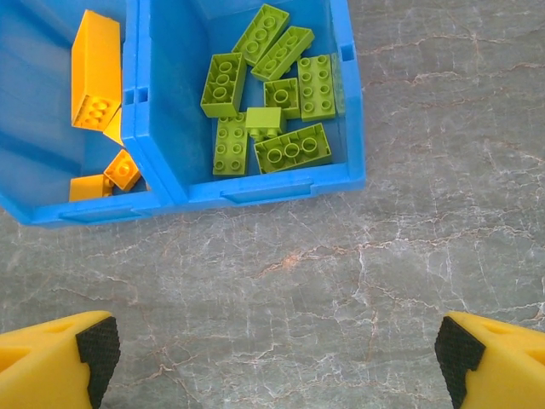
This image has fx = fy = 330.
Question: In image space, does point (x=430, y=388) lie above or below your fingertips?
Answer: Point (x=430, y=388) appears below the fingertips in the image.

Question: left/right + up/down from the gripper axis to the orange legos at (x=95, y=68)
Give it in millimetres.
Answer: The gripper should go 172 mm to the left and 49 mm up.

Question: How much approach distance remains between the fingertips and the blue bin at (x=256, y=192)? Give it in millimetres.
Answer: 174 mm along the approach axis.

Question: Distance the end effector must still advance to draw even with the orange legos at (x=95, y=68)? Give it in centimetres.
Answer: Roughly 27 cm.

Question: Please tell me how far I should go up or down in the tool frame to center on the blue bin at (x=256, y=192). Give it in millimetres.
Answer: The up/down offset of the blue bin at (x=256, y=192) from the tool axis, in gripper coordinates, is 38 mm down.

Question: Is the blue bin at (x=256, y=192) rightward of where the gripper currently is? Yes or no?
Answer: No.

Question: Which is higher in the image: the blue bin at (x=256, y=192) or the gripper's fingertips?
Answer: The blue bin at (x=256, y=192) is higher in the image.

